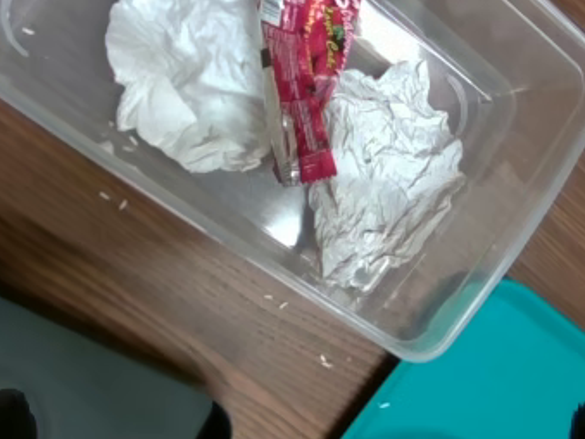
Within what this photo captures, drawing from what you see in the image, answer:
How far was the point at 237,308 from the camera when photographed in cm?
36.5

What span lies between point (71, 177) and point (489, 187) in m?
0.255

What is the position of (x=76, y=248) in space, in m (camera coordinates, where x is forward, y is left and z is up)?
(0.345, 0.132, -0.017)

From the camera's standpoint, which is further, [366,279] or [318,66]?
[366,279]

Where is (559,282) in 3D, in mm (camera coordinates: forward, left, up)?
(406, -197, -46)

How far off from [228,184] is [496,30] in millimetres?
182

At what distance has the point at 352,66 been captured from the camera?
35.8 centimetres

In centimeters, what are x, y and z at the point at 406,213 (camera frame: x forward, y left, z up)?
(35.7, -7.3, 0.4)

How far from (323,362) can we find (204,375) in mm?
80

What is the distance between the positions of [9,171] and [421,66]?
258 mm

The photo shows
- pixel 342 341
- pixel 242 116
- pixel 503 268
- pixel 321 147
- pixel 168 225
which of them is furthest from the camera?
pixel 342 341

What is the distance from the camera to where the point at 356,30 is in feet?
1.172

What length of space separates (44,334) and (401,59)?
11.10 inches

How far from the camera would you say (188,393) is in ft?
1.178

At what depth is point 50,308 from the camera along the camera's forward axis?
34.5cm

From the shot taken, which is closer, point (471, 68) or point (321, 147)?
point (321, 147)

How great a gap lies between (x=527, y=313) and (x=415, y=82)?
18.5 centimetres

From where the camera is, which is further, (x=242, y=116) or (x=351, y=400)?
(x=351, y=400)

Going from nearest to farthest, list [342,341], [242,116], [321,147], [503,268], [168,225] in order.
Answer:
[503,268] → [321,147] → [242,116] → [168,225] → [342,341]

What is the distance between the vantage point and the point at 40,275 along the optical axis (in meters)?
0.343

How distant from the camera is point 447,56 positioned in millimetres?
366

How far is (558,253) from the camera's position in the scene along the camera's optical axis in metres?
0.404

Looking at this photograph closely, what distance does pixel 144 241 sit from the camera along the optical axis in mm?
352
